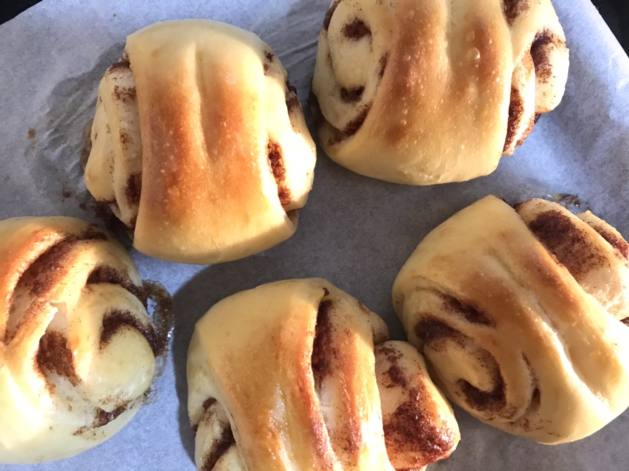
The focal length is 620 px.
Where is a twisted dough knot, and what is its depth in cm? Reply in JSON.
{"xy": [201, 143], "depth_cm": 22.2}
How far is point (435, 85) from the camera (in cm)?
22.7
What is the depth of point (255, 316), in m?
0.232
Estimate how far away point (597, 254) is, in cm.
23.0
